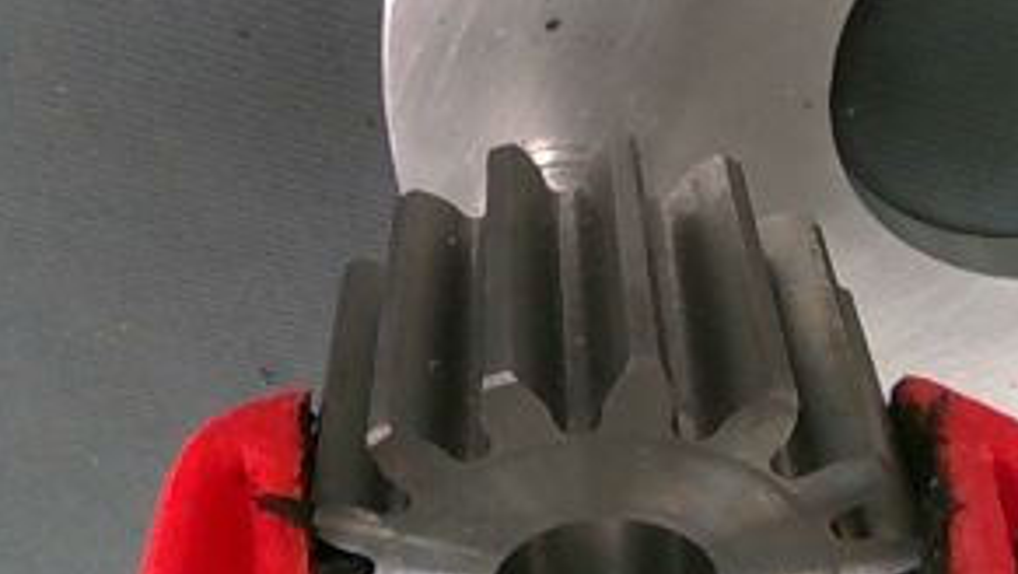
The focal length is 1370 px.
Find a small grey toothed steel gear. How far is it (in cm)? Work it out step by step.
Location: (610, 467)
Opposite edges: (319, 526), (875, 386)
Apparent size = √((875 - 319)² + (526 - 386)²) = 573 px
True size ≈ 3.6 cm
Distance = focal length · true size / apparent size = 1370 · 3.6 / 573 = 8.6 cm
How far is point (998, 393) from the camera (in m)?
0.152
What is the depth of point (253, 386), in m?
0.161
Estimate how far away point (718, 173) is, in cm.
9.7
